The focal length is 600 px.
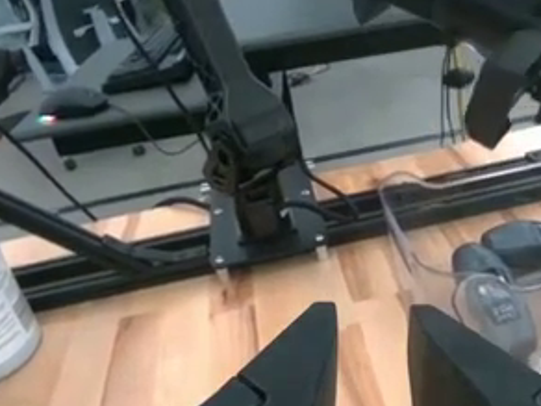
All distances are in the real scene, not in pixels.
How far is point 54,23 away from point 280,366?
363.7 centimetres

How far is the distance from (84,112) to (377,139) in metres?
2.12

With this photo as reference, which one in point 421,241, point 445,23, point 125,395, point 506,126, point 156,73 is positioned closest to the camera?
point 506,126

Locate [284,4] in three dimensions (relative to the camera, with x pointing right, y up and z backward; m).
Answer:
(0.029, 0.360, -1.106)

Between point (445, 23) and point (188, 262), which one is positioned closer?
point (445, 23)

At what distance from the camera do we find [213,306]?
0.60m

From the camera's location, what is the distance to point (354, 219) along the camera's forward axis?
0.66m

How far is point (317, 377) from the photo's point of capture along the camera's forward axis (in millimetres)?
75

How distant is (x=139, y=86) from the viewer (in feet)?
3.54

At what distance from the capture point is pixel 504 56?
0.28 meters

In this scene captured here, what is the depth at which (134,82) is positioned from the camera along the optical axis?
1078 millimetres

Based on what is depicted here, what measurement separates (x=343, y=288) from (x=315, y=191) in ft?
0.62

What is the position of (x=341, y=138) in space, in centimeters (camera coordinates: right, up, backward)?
(37.2, 33.0, -306.7)

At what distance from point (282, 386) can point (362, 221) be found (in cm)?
59.5

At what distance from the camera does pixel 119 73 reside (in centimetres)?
109.4

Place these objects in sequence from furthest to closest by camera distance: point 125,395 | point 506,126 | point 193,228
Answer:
point 193,228, point 125,395, point 506,126

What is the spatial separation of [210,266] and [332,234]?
0.14 metres

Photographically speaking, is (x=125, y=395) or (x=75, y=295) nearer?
(x=125, y=395)

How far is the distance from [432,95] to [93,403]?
310.4 cm

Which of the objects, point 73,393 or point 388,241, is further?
point 388,241

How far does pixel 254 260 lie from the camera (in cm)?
62.7

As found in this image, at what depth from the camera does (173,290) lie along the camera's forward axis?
644 mm

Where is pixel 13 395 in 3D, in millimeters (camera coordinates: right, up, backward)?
(-227, -173, -551)
